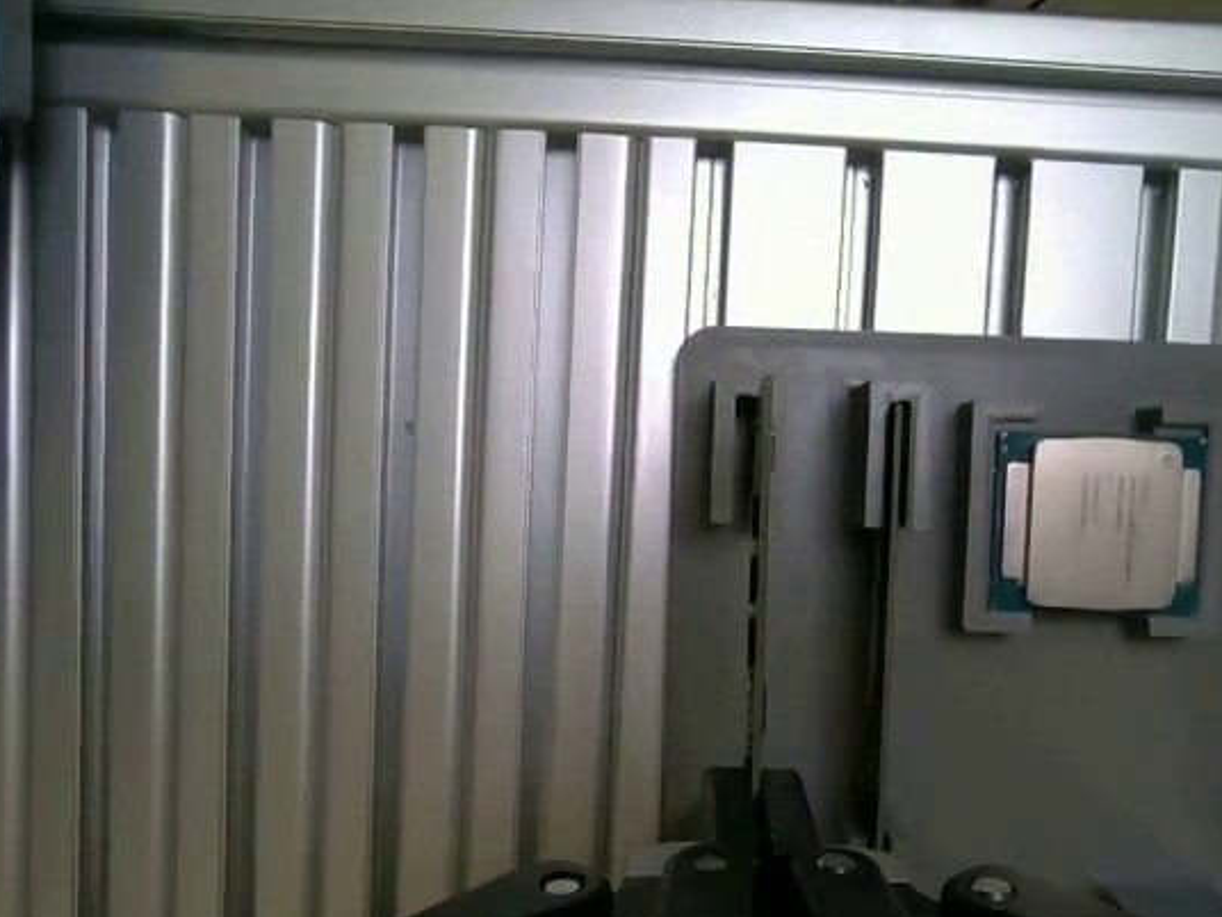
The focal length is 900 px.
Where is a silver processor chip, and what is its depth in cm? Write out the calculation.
Position in the image: (1106, 544)
Edge pixels: (1109, 439), (1109, 610)
Span in pixels = 610 − 439 = 171 px
Actual span ≈ 4.2 cm
Distance from the camera = focal length × actual span ÷ span in pixels = 900 × 4.2 ÷ 171 = 22.1 cm
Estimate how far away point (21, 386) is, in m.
0.237
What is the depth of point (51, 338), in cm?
23.6
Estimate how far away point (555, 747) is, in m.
0.242
